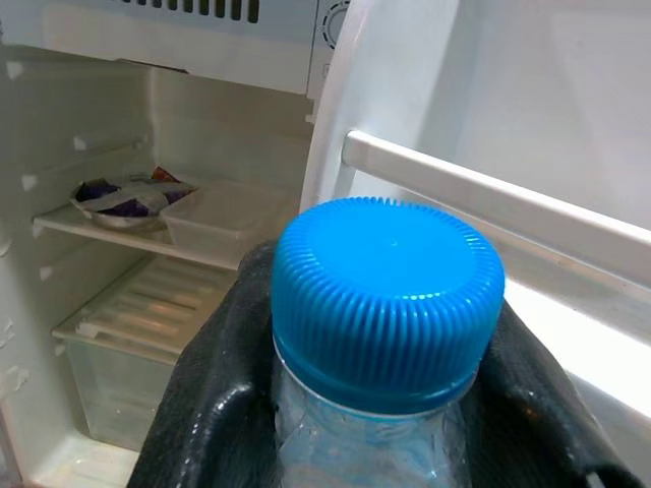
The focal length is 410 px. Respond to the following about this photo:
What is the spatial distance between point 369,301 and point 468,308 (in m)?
0.01

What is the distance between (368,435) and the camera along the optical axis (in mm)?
61

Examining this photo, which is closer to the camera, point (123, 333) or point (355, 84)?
point (355, 84)

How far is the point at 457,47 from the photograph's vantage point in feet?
0.60

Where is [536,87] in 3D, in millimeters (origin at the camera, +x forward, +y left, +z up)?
(176, -90, 64)

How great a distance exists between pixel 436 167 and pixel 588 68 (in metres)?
0.08

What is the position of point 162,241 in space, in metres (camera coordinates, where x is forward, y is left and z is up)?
(0.512, 0.203, -0.004)

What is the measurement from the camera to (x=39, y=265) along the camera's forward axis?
1.782ft

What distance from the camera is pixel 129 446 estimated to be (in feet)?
2.23

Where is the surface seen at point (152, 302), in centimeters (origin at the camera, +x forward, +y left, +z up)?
(64.8, 27.3, -10.1)

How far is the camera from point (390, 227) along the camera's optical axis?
6.6 centimetres

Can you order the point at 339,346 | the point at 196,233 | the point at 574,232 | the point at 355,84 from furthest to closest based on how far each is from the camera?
the point at 196,233
the point at 355,84
the point at 574,232
the point at 339,346

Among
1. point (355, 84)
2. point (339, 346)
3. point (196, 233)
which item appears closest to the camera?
point (339, 346)

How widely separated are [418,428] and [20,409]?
0.70m

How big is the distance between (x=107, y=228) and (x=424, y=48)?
0.47m

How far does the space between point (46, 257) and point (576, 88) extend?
618mm

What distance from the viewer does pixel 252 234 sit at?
0.47m

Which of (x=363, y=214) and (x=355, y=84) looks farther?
(x=355, y=84)

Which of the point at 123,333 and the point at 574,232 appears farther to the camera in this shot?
the point at 123,333

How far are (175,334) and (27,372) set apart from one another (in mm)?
200

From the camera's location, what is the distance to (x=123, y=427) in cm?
66.5

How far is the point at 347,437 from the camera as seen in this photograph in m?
0.06

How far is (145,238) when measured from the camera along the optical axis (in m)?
0.52
